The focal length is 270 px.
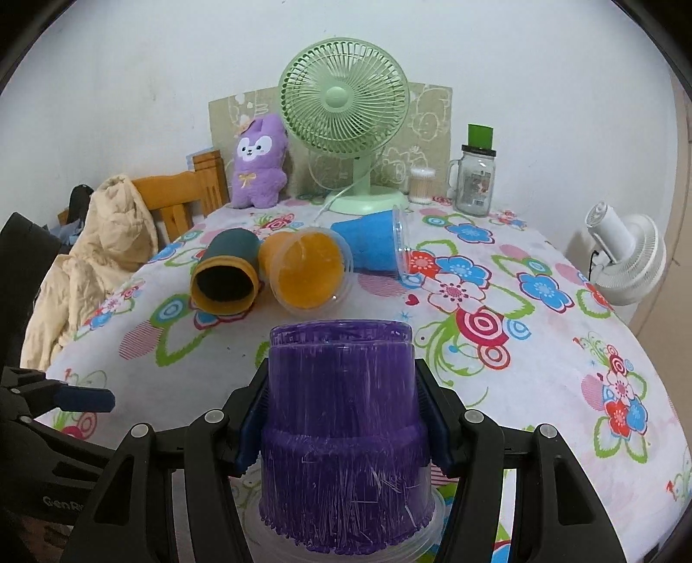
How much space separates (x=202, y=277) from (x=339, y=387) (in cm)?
21.7

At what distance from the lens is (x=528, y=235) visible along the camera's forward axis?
1.334ft

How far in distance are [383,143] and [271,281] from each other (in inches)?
12.73

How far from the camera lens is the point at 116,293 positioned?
0.287 metres

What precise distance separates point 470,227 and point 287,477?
46.5 centimetres

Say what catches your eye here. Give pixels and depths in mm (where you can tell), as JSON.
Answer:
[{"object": "white fan", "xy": [627, 260]}, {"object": "flowered tablecloth", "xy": [541, 347], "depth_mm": 189}, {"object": "green lid", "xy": [480, 136], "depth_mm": 393}, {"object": "purple plush toy", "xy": [260, 165], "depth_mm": 502}, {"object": "green desk fan", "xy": [346, 117], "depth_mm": 342}, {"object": "purple cup", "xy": [342, 416], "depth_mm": 71}]

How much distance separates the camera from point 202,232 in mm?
447

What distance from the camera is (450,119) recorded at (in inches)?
19.10

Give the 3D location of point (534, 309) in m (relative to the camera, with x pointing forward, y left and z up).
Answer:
(0.231, -0.202, -0.015)

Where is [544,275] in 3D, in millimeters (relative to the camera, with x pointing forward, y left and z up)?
(289, -273, 29)

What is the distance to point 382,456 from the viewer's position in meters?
0.067

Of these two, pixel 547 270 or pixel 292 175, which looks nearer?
pixel 547 270

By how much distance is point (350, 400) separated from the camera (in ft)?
0.237

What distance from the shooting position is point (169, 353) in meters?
0.201

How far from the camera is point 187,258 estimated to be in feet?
1.191

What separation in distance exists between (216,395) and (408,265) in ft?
0.796

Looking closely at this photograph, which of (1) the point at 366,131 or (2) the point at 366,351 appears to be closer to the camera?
(2) the point at 366,351
